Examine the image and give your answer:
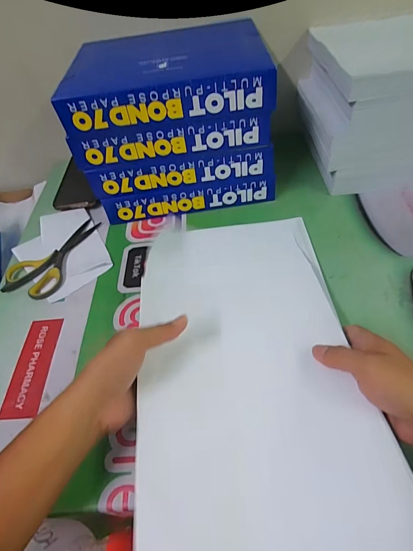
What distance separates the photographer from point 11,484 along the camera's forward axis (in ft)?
0.764

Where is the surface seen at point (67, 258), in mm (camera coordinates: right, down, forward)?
(-214, -26, 502)

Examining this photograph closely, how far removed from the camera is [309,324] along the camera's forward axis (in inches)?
13.88

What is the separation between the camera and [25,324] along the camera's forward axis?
43.0 cm

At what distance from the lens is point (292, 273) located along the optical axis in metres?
0.404

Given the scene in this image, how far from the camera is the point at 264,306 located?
380 mm

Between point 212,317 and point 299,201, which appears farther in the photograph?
point 299,201

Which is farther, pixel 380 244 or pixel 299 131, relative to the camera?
pixel 299 131

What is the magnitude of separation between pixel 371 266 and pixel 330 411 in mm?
229

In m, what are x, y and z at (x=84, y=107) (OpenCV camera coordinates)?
(-0.150, -0.207, 0.403)

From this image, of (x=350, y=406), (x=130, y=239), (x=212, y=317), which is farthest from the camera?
(x=130, y=239)

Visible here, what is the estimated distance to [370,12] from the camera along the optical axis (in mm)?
597

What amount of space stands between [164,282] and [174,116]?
0.214 meters

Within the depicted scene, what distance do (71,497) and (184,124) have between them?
435 mm

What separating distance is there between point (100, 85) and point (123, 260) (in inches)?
9.00

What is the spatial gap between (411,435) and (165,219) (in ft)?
1.399

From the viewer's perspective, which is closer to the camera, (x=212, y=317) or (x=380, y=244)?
(x=212, y=317)

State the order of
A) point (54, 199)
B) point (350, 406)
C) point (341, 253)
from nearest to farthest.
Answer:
point (350, 406) < point (341, 253) < point (54, 199)

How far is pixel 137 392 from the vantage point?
307 mm

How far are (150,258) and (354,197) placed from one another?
35.0 cm

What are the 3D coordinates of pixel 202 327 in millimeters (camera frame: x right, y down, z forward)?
(-4, 57, 362)

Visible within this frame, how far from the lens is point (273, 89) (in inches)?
15.75

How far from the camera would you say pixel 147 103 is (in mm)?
406
